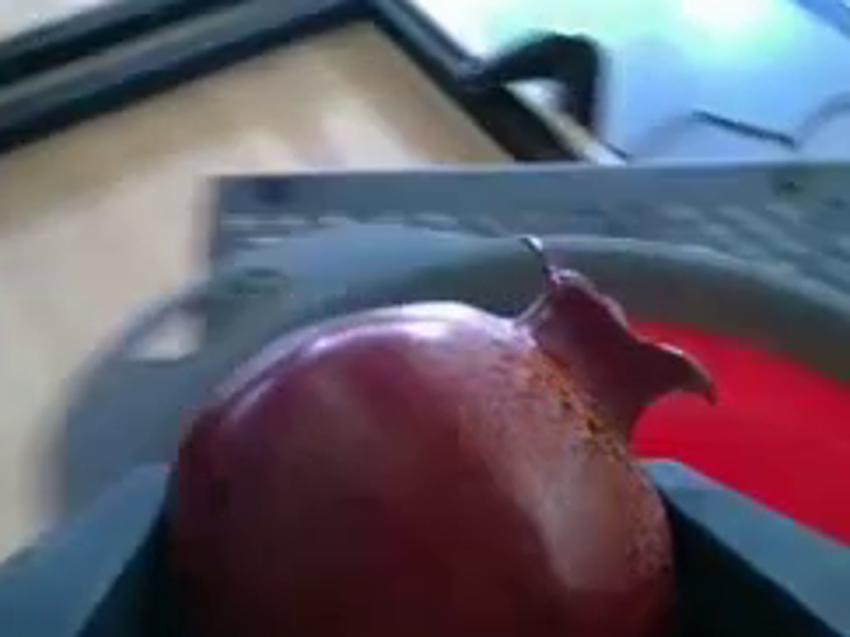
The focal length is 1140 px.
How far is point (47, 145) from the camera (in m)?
0.611
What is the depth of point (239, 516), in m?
0.086
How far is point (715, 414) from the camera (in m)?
0.248
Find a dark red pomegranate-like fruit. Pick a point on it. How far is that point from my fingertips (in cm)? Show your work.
Where the fingertips would meet: pixel (422, 500), depth ~ 10.9 cm
Dark red pomegranate-like fruit: pixel (418, 537), depth ~ 8.2 cm
Ahead = object depth - fingertip depth = 8.2 - 10.9 = -2.7 cm
Right of the fingertips ~ -0.3 cm
Down from the fingertips ~ -0.2 cm
Straight-line distance = sqrt(ahead**2 + right**2 + down**2) = sqrt((-2.7)**2 + (-0.3)**2 + (-0.2)**2) = 2.7 cm
